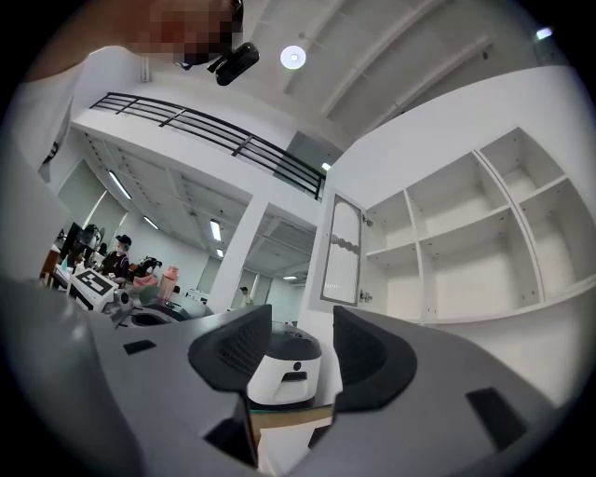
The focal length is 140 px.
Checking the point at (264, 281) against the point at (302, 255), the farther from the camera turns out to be the point at (264, 281).
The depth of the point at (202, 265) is 19.3 ft.
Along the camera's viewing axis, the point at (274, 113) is 9.4 ft out.
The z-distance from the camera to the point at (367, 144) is 5.5 ft.
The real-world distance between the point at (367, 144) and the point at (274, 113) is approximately 8.9 ft.
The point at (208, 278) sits 19.5 ft from the camera.
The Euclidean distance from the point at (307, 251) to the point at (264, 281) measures 14.0 ft.
